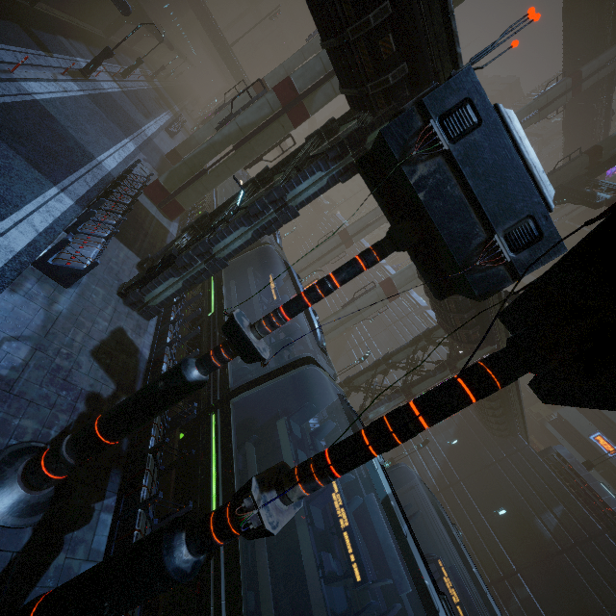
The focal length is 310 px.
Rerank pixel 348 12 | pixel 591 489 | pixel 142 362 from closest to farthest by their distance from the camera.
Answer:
pixel 348 12, pixel 142 362, pixel 591 489

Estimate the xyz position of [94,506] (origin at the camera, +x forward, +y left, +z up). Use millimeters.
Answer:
(6273, 4342, -4048)

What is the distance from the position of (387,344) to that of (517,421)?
51.6 feet

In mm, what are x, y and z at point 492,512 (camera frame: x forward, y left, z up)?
(23078, -13811, -15325)

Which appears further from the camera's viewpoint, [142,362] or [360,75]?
[142,362]

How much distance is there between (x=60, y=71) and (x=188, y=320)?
16.8m

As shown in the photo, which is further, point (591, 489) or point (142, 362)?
point (591, 489)

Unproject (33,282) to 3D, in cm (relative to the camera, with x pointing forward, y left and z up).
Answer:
(799, 713, 66)

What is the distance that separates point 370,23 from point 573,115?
152 feet

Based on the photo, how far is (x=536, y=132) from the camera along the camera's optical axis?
68.1 metres

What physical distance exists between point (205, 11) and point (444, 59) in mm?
55875

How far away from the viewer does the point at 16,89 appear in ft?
40.7

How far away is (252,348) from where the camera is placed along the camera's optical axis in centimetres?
468

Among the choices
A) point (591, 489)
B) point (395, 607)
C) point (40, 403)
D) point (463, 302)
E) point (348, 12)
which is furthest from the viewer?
point (591, 489)

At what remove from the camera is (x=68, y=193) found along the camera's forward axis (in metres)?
11.5

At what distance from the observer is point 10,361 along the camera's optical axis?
21.1 feet

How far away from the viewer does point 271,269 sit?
16.1m

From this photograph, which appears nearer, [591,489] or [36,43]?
[36,43]

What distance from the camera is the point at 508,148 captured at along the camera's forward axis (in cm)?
377

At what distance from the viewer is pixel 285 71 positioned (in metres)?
24.3

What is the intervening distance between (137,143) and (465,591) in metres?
29.5

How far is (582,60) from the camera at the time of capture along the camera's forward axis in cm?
3256

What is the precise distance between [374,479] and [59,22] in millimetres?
34092
